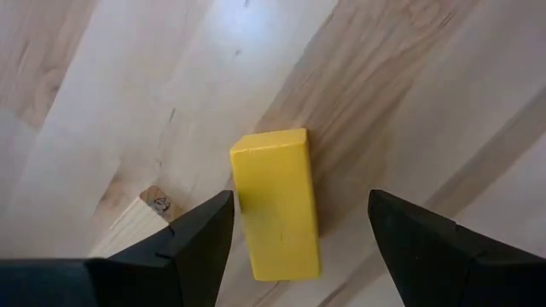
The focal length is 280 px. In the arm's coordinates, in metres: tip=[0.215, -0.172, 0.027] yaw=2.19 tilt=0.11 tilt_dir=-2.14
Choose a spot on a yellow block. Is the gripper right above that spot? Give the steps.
Yellow block: pixel (277, 205)
Where the gripper would land: (301, 204)
Offset right in the picture ≈ -0.010 m
Offset up in the picture ≈ 0.000 m
Picture right, in the arm's axes = (cos(yaw), sin(yaw)) = (cos(2.19), sin(2.19)) = (-0.580, 0.814)
Picture up, in the arm's axes = (-sin(yaw), cos(yaw)) = (-0.814, -0.580)
Move = offset right × picture right + offset up × picture up = -0.010 × (-0.580, 0.814) + 0.000 × (-0.814, -0.580) = (0.006, -0.008) m
Goal = tip + move = (0.215, -0.172) + (0.006, -0.008) = (0.221, -0.180) m
Length of the move = √(0.006² + (-0.008)²) = 0.010 m
Lined up (within 0.02 m)? 0.010 < 0.02, so yes
